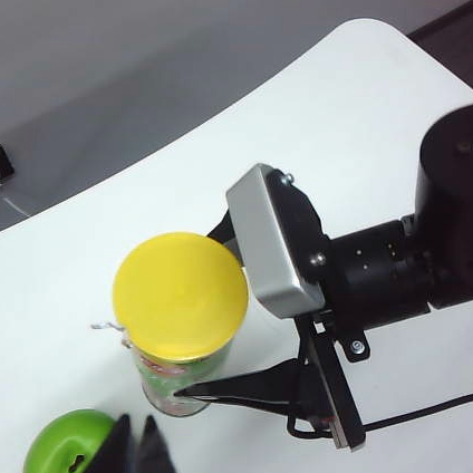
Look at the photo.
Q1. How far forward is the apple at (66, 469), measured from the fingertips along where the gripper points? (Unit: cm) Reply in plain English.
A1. 16.2 cm ahead.

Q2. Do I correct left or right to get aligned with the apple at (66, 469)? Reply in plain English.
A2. Going by the photo, left.

